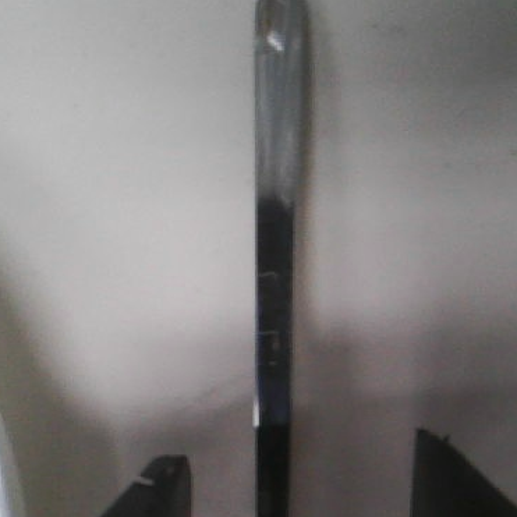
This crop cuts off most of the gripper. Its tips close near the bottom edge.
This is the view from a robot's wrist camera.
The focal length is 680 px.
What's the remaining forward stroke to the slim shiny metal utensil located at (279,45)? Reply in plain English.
1.5 inches forward.
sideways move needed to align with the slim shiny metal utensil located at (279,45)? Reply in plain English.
It's 0.2 inches to the left.
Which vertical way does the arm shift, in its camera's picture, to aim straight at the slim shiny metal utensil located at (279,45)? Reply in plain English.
Up, in the image.
